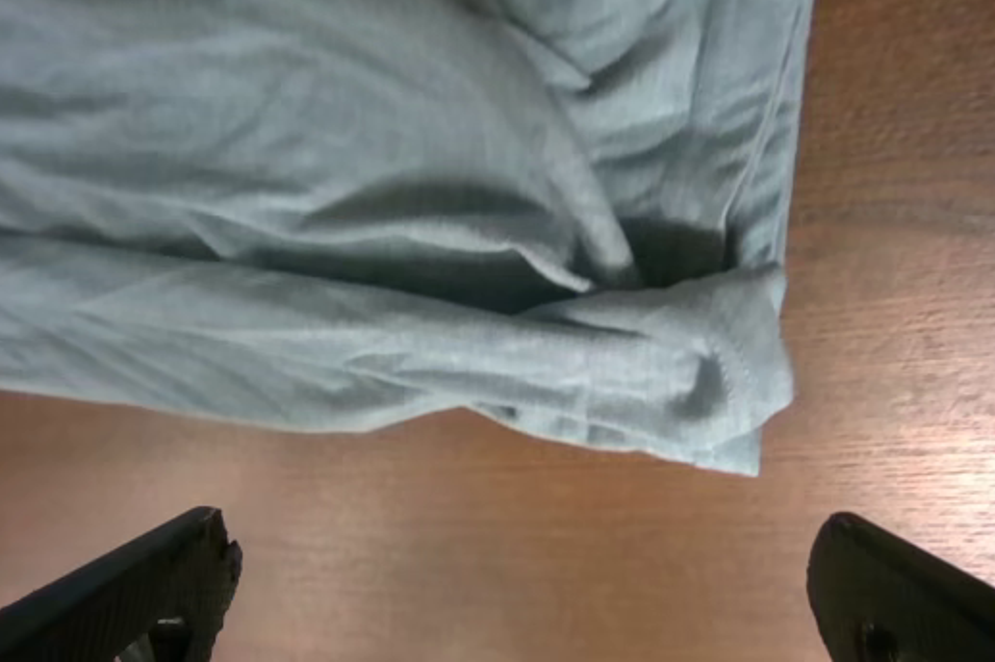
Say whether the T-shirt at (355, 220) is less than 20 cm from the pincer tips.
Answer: yes
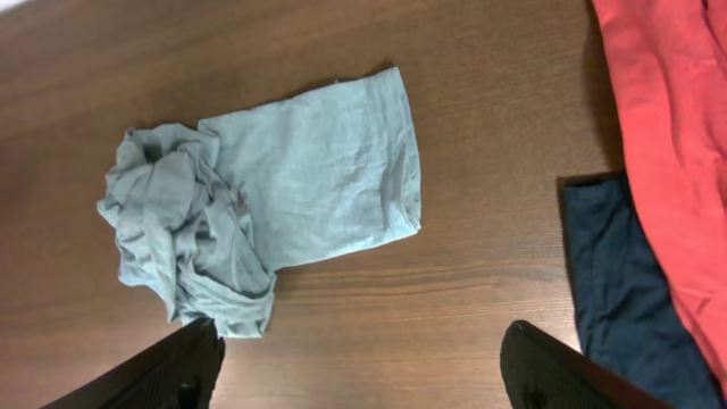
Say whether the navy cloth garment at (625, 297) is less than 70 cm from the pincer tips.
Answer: yes
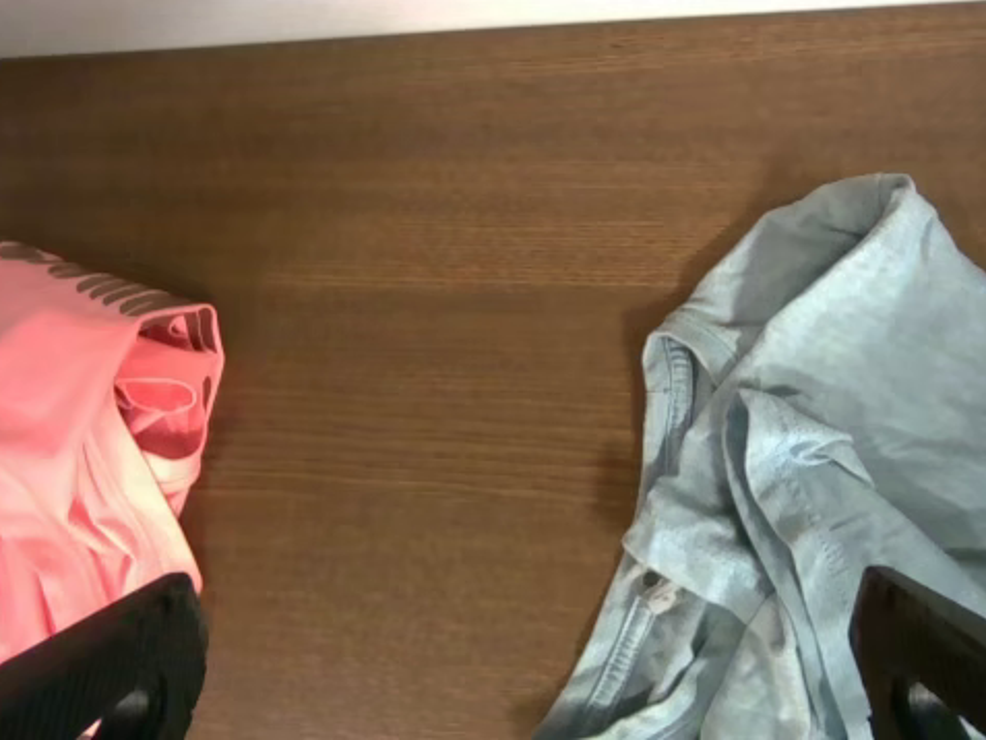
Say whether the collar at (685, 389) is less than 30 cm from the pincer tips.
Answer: yes
